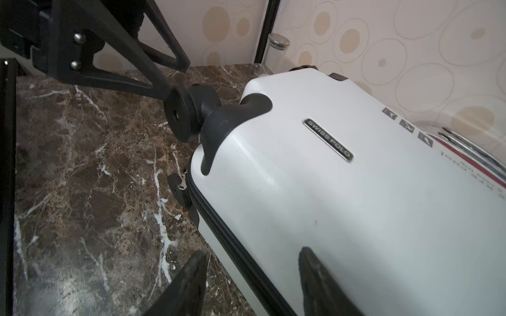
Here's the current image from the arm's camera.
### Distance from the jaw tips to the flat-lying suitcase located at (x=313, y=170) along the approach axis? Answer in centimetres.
5.6

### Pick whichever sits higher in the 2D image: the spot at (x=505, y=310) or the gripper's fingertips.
the gripper's fingertips

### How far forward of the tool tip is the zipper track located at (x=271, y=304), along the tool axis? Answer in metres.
0.027

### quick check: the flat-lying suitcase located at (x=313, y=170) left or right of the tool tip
right

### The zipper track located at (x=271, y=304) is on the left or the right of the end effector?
right

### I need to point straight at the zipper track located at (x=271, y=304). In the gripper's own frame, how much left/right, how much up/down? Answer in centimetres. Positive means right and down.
1.7, 9.8

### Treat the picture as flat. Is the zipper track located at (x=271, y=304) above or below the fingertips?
below

